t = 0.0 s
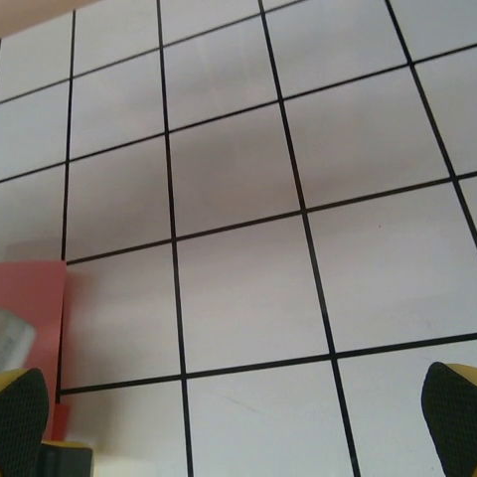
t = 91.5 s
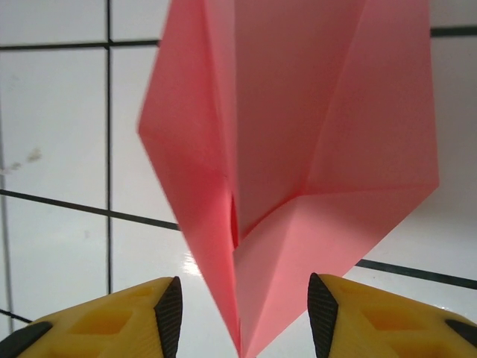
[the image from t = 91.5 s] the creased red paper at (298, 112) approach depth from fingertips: 6 centimeters
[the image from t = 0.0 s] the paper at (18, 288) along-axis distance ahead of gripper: 19 centimeters
